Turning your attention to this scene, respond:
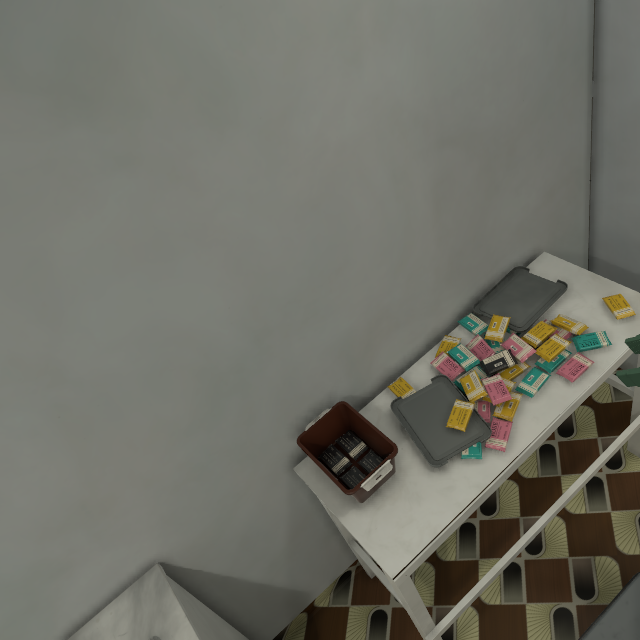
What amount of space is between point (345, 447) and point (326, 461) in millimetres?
62

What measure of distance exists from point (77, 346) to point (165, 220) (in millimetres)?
278

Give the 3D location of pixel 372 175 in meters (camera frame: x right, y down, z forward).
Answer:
(0.116, -0.319, 1.301)

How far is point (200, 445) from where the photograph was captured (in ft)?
4.47

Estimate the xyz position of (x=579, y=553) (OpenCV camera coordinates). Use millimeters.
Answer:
(846, 761, 1920)

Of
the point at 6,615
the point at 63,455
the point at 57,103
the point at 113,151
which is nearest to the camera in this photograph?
the point at 57,103

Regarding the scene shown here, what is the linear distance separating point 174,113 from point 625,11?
1163mm

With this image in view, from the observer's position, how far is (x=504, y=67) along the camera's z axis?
1.40 m

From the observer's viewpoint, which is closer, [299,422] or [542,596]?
[299,422]

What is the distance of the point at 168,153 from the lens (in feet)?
3.29

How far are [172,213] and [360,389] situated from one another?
2.577 feet

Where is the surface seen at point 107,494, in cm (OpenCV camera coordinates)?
(-45.6, 37.4, 126.3)

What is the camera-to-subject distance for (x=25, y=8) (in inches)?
31.34

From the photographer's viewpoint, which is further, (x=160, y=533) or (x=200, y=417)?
(x=160, y=533)

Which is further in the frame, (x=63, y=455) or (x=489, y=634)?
(x=489, y=634)

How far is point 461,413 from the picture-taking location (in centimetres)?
149.0

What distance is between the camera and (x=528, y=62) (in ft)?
4.71

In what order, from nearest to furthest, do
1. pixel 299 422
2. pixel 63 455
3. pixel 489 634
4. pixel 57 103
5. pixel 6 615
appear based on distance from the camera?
1. pixel 57 103
2. pixel 63 455
3. pixel 6 615
4. pixel 299 422
5. pixel 489 634

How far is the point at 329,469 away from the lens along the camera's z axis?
153.4 cm

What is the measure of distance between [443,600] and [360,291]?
1156 millimetres

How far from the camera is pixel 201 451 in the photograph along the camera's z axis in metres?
1.37

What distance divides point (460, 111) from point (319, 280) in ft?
1.69

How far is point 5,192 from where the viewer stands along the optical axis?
0.88 meters
